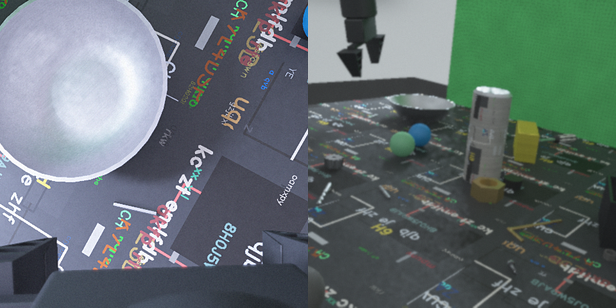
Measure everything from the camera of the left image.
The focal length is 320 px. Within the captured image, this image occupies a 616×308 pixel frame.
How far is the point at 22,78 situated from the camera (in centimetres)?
26.0

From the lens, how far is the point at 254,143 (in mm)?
252

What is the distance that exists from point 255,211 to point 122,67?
0.15 meters

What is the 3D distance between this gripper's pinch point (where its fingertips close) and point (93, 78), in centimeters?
16.3

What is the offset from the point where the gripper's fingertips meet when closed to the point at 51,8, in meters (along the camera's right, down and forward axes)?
(-0.081, -0.158, 0.087)

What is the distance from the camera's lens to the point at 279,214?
248 mm

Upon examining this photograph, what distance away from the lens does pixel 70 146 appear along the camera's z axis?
25.9 cm

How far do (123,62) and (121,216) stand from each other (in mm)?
125

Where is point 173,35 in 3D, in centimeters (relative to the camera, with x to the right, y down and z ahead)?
(1.5, -9.6, 26.2)

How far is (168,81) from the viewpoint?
0.26 metres

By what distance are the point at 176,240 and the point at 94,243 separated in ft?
0.22

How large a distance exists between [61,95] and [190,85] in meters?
0.11

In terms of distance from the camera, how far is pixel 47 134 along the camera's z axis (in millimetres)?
261

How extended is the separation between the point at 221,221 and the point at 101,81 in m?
0.15

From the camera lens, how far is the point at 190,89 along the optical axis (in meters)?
0.26

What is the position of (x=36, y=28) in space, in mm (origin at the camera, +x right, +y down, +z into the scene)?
(-93, -99, 251)

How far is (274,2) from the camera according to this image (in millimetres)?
255

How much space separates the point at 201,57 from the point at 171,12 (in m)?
0.04

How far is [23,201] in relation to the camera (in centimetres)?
27.0

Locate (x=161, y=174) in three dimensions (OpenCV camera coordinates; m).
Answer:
(0.006, 0.016, 0.259)
